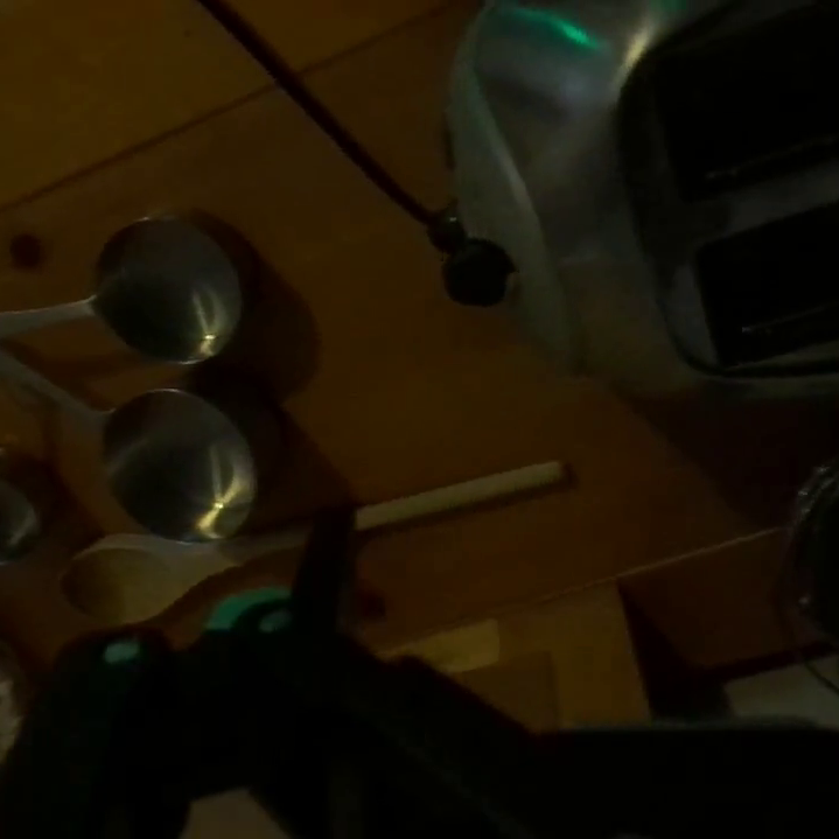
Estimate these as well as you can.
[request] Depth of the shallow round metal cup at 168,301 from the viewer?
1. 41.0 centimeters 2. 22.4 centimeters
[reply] 1
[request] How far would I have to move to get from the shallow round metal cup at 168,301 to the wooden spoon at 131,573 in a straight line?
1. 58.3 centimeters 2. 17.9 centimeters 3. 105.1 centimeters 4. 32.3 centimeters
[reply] 2
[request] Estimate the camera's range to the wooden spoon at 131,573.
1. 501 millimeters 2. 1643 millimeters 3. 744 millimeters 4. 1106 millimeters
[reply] 1
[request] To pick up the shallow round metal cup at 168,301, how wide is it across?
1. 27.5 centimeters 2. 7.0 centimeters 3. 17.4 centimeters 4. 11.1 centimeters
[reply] 2
